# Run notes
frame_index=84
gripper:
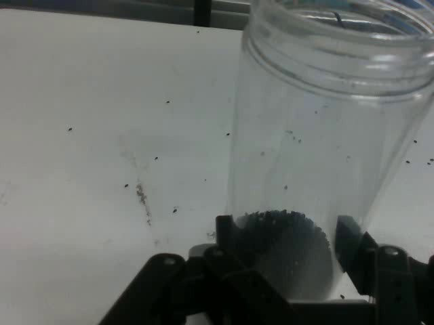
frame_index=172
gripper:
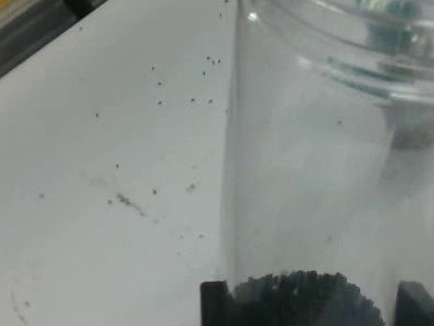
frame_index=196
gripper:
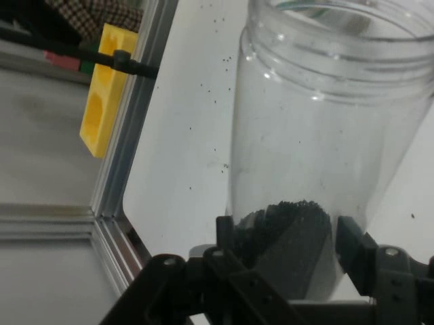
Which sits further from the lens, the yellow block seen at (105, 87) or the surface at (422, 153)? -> The yellow block seen at (105, 87)
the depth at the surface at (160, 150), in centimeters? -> Approximately 68.1 centimetres
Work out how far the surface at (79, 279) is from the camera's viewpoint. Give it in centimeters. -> Approximately 87.1 centimetres
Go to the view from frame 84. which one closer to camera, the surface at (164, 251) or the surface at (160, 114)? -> The surface at (164, 251)
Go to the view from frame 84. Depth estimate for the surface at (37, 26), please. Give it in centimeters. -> Approximately 45.5 centimetres
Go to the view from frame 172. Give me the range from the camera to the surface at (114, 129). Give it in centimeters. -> Approximately 57.8 centimetres
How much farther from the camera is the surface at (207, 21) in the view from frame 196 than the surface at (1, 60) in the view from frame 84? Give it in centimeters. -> 20.1 centimetres
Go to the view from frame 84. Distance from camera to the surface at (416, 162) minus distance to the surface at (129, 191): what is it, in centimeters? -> Approximately 5.3 centimetres
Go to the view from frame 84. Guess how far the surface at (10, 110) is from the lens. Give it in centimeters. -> Approximately 34.7 centimetres
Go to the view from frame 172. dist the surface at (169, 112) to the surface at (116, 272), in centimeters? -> Approximately 14.9 centimetres
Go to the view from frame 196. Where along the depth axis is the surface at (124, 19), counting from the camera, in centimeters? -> Approximately 145.3 centimetres
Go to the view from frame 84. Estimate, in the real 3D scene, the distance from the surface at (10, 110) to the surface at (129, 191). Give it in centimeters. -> Approximately 13.9 centimetres
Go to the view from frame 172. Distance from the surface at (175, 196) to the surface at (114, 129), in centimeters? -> Approximately 11.5 centimetres
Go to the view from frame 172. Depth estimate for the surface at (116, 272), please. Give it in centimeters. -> Approximately 47.8 centimetres
